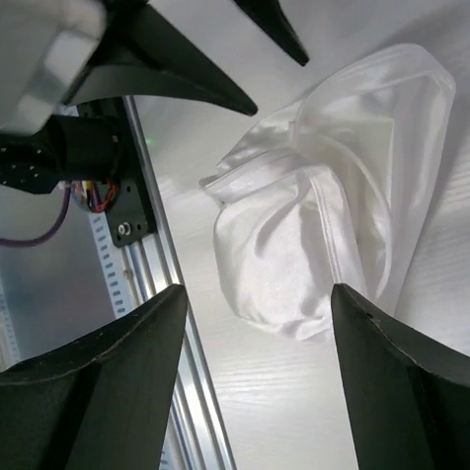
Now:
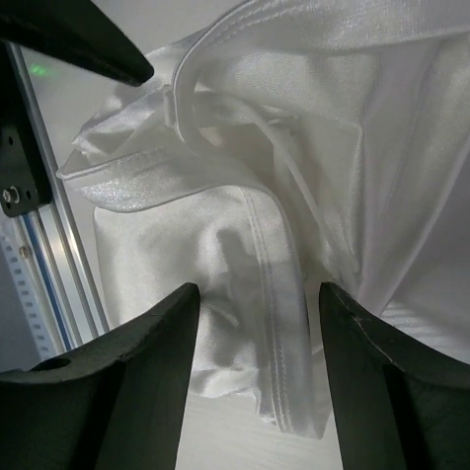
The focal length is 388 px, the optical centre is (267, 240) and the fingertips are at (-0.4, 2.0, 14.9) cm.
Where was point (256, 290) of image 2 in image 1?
[323, 247]
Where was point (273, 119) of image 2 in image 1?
[341, 141]
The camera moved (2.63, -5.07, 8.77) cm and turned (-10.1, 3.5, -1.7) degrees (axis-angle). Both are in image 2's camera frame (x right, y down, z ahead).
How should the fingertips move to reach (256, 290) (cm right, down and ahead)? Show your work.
In image 1: (323, 247)
Lens distortion: small
With the camera's turn undone = (323, 247) rotated by (10.1, -3.5, 1.7) degrees = (300, 180)
Disparity in y = 180 - 290 = -110 px
Pixels from centre = 180 - 240 = -60 px
Depth = (focal length * move down - pixels from centre * move ahead) / disparity = (388 * (-5.07) - (-60) * 8.77) / (-110) = (-1967.16 - (-526.2)) / (-110) = -1440.96 / (-110) = 13.1 cm
Right of the camera = (x - centre x) * depth / focal length = (256 - 267) * 13.1 / 388 = -0.4 cm
Down from the camera = (y - centre y) * depth / focal length = (290 - 240) * 13.1 / 388 = 1.7 cm
Offset = (right, down, depth) - fingertips = (-0.4, 1.7, 13.1) - (-0.4, 2.0, 14.9) = (0.0, -0.3, -1.8) cm
Between the fingers? maybe
